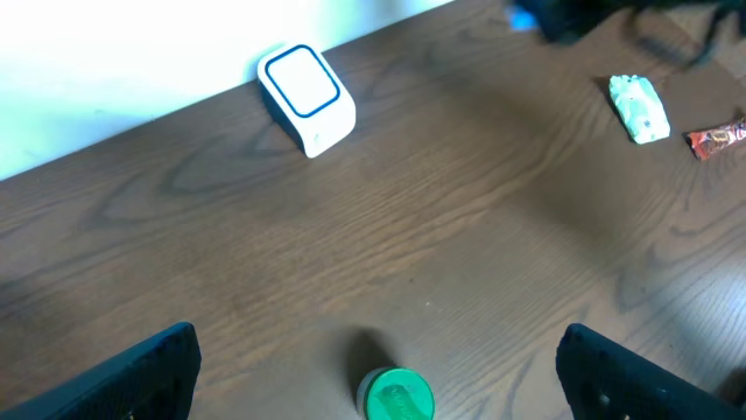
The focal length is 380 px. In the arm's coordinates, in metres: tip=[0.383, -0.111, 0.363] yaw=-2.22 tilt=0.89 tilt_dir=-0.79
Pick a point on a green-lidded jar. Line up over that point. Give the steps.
Green-lidded jar: pixel (394, 392)
Spot straight below the gripper: (320, 370)
Offset right in the picture: about 0.068 m
Offset up in the picture: about -0.020 m
Picture right, in the arm's axes = (cos(yaw), sin(yaw)) = (cos(-2.22), sin(-2.22)) = (-0.605, -0.797)
Picture up, in the arm's axes = (-sin(yaw), cos(yaw)) = (0.797, -0.605)
Move = offset right * picture right + offset up * picture up = 0.068 * (-0.605, -0.797) + (-0.020) * (0.797, -0.605) = (-0.057, -0.042) m
New position = tip + move = (0.383, -0.111) + (-0.057, -0.042) = (0.326, -0.153) m
Distance to move = sqrt((-0.057)^2 + (-0.042)^2) = 0.071 m
Lined up already (within 0.02 m)? 0.071 >= 0.02, so no
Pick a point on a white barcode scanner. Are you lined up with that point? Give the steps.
White barcode scanner: pixel (307, 97)
Spot straight below the gripper: (320, 370)
Offset right in the picture: about -0.040 m
Offset up in the picture: about 0.317 m
Picture right, in the arm's axes = (cos(yaw), sin(yaw)) = (cos(-2.22), sin(-2.22)) = (-0.605, -0.797)
Picture up, in the arm's axes = (-sin(yaw), cos(yaw)) = (0.797, -0.605)
Move = offset right * picture right + offset up * picture up = -0.040 * (-0.605, -0.797) + 0.317 * (0.797, -0.605) = (0.277, -0.160) m
New position = tip + move = (0.383, -0.111) + (0.277, -0.160) = (0.660, -0.271) m
Distance to move = sqrt(0.277^2 + (-0.160)^2) = 0.320 m
Lined up (within 0.02 m)? 0.320 >= 0.02, so no
